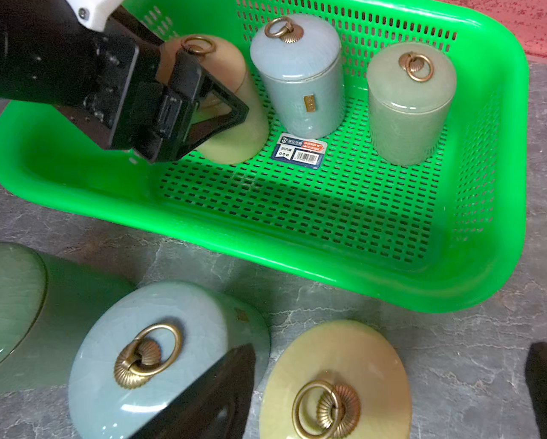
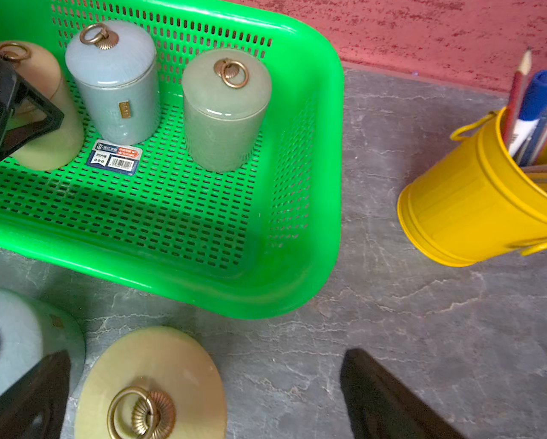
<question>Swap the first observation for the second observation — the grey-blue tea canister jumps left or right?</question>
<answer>Left</answer>
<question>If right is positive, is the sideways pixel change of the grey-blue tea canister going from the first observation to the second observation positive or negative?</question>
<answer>Negative</answer>
